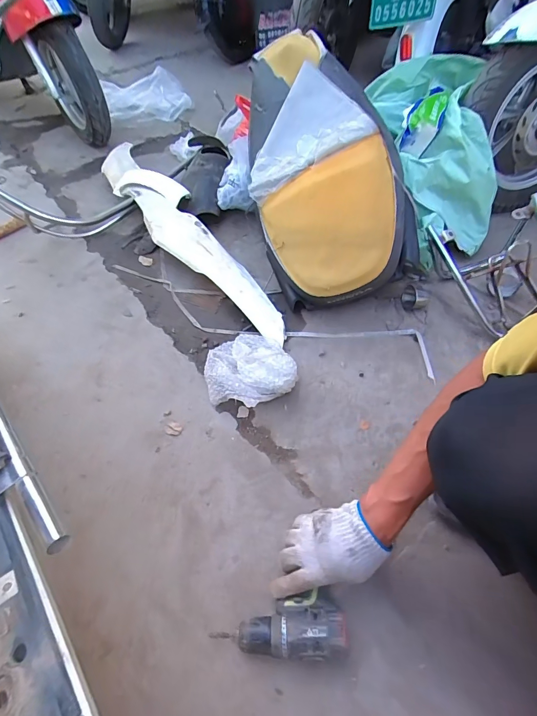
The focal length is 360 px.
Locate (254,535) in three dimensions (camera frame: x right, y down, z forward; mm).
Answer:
(-22, 279, 573)

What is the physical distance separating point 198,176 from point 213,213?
115mm

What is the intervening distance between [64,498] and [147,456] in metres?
0.144

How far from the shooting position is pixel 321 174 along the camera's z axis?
755 mm

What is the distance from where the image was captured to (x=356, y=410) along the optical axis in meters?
0.694

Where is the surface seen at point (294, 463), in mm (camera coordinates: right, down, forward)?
(46, 186, 641)

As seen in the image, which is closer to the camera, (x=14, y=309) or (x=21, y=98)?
(x=14, y=309)

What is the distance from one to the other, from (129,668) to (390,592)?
0.363 metres

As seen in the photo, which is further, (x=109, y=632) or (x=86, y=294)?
(x=86, y=294)

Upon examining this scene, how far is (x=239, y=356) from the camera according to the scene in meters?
0.722

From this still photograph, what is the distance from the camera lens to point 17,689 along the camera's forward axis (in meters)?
0.234

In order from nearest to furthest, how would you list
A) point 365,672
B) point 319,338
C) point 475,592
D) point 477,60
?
point 365,672, point 475,592, point 319,338, point 477,60

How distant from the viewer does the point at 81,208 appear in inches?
43.42

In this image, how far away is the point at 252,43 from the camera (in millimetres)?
1371

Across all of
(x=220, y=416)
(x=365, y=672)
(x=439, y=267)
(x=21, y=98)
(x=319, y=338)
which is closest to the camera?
(x=365, y=672)

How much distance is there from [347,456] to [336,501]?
0.262 ft

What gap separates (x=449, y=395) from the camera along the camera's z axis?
1.426ft

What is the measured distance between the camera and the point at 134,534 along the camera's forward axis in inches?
22.61

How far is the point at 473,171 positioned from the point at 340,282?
405mm

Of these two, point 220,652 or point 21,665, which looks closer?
point 21,665

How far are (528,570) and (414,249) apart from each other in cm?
65.3

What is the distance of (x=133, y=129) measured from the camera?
1.301 m

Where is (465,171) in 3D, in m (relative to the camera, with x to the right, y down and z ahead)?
(0.428, -0.404, 0.791)
